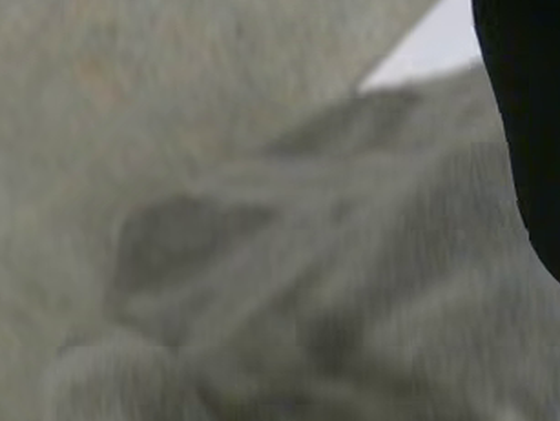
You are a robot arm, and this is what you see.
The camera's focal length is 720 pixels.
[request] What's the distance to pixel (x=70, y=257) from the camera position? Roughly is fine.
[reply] ~52 centimeters.
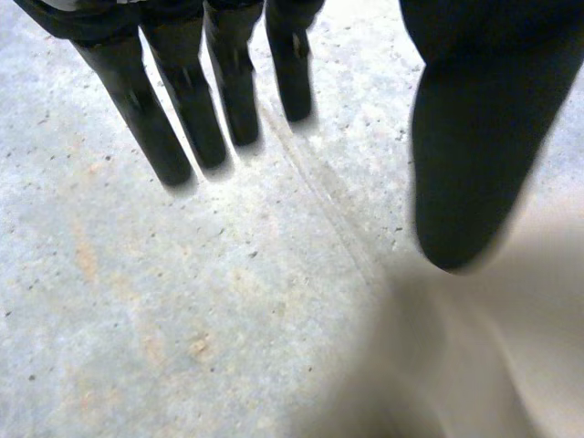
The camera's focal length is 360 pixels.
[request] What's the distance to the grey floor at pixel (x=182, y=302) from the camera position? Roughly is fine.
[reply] ~48 centimeters.
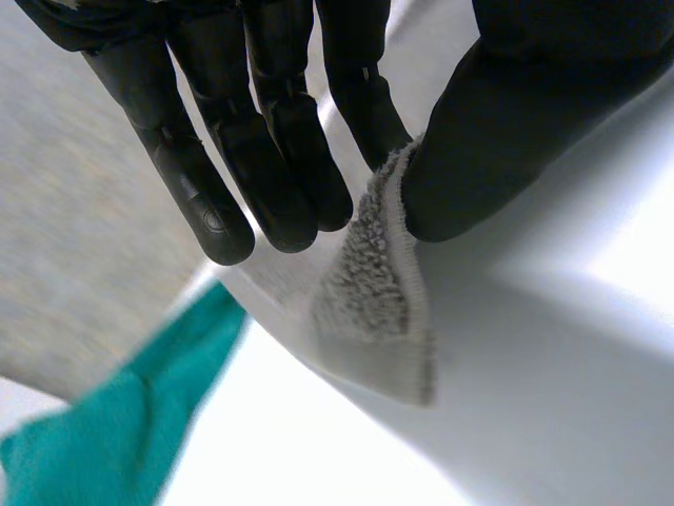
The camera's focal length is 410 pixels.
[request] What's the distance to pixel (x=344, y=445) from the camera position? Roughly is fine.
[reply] ~20 centimeters.
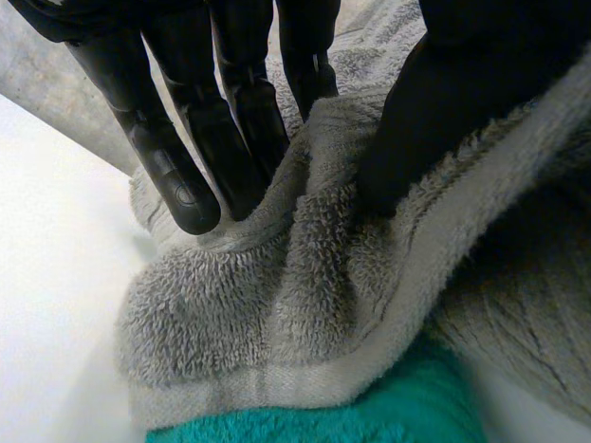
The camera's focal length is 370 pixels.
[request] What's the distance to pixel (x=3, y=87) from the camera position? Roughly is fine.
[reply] ~42 centimeters.
